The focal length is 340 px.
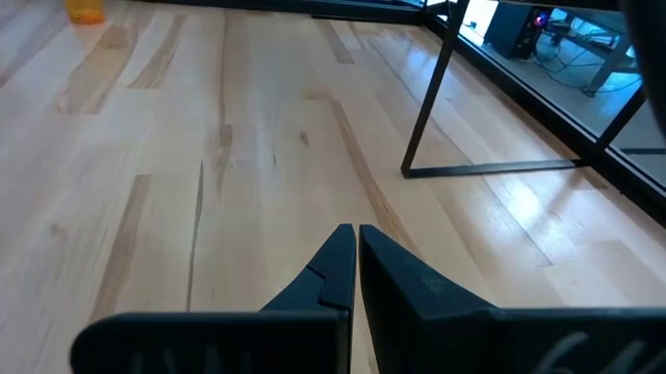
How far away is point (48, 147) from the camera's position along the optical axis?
9.84 inches

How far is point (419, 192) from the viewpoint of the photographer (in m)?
0.265

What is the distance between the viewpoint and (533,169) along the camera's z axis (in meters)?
0.310

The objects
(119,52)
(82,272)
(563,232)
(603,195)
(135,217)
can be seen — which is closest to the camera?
(82,272)

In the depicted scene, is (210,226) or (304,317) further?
(210,226)

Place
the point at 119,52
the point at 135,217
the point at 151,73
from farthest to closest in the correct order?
the point at 119,52 > the point at 151,73 > the point at 135,217

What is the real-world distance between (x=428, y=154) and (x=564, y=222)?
118 mm

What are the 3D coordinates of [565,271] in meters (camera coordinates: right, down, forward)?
(0.157, 0.057, 0.225)

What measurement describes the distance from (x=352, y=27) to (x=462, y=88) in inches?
8.72

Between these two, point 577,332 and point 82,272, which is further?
point 82,272

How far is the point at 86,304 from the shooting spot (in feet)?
0.555

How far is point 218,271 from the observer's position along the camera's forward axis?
19.2 cm

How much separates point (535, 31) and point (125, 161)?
12.326 feet

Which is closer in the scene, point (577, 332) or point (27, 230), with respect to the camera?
point (577, 332)

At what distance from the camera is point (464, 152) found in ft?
1.042

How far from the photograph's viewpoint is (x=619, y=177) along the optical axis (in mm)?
305

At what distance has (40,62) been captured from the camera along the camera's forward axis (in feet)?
1.111

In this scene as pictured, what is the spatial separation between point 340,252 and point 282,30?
0.485 m

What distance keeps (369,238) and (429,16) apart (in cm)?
61.9

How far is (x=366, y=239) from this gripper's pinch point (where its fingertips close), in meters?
0.018

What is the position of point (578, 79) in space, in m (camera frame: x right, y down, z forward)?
(2.126, -0.922, 2.899)

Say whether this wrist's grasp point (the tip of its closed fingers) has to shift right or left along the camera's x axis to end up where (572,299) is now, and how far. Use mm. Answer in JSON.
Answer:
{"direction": "right", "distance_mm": 139}

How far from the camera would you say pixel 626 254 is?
244mm

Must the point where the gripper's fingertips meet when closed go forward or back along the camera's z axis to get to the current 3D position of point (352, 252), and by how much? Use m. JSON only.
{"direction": "back", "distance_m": 0.025}

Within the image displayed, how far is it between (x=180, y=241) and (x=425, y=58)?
0.422 m

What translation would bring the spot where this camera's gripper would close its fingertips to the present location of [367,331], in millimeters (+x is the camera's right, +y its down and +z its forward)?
(9, 58, 69)

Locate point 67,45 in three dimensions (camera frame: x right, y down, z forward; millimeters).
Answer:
(-293, -158, 375)
